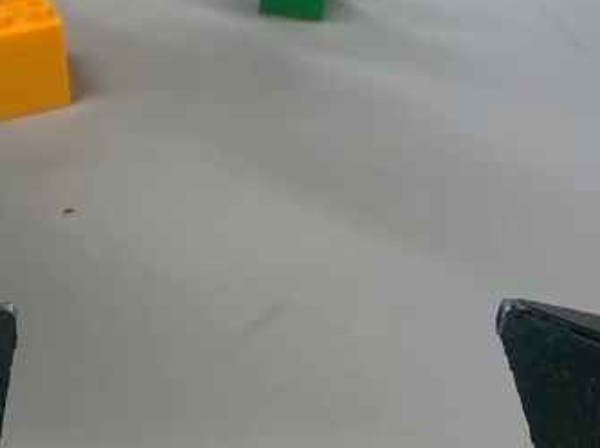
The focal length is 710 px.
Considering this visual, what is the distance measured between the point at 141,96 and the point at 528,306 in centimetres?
19.1

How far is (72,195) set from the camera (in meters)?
0.223

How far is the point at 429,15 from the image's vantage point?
1.093ft

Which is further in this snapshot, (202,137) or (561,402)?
(202,137)

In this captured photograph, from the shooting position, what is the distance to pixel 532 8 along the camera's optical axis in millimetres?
353

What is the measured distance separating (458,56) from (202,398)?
198 millimetres

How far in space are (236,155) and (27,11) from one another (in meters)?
0.087

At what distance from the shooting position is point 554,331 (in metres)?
0.096

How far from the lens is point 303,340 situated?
19.9cm

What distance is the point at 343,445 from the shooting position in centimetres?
17.8

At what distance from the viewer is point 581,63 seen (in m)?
0.325

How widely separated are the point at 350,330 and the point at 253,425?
42 mm

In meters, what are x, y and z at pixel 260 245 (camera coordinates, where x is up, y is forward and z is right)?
(-0.007, 0.220, -0.013)

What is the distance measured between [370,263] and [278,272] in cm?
2.9

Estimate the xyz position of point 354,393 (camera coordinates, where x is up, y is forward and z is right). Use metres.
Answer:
(-0.045, 0.189, 0.014)

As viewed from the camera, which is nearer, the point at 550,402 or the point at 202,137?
the point at 550,402

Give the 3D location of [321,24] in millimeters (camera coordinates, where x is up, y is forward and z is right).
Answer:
(86, 314, 9)

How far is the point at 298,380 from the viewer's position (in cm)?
19.0

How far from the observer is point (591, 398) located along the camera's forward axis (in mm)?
85

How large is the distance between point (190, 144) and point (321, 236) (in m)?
0.059
